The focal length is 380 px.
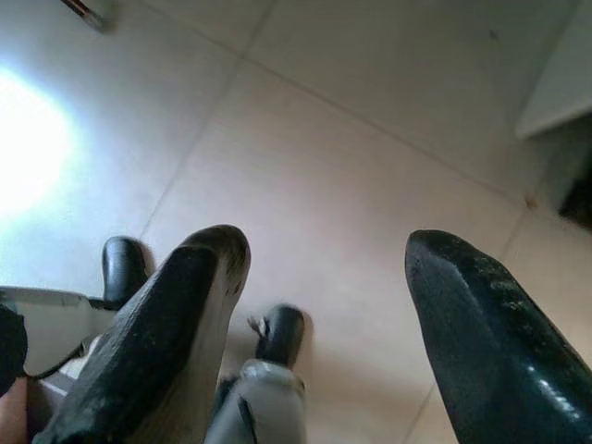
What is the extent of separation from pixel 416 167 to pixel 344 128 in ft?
0.47

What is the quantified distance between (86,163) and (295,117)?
0.38 meters

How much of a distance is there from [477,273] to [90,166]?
72.6cm

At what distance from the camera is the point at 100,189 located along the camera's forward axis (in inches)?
26.18

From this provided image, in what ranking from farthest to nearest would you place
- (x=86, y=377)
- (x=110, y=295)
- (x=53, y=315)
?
(x=110, y=295) > (x=53, y=315) > (x=86, y=377)

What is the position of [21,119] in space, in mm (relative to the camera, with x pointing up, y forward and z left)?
(176, 669, 492)

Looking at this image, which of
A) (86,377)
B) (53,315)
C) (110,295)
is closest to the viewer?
(86,377)

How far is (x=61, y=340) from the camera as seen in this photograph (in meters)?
0.40

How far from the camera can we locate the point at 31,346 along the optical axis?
362 mm

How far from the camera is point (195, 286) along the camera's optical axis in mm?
65

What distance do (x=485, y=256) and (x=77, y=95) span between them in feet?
2.51

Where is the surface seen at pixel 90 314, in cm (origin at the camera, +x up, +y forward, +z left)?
(-11.7, 44.9, 24.8)

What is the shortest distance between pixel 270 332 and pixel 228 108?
1.292 ft

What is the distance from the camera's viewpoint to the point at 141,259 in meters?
0.66

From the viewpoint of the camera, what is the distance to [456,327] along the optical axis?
70 millimetres

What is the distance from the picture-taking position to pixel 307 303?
65.5cm

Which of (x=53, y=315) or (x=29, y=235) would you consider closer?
(x=53, y=315)

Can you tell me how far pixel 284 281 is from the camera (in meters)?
0.66

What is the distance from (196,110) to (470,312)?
66.5cm

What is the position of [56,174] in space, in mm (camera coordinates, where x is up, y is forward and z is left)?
(78, 667, 428)

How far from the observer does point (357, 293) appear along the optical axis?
25.70 inches

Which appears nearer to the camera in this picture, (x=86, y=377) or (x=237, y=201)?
(x=86, y=377)
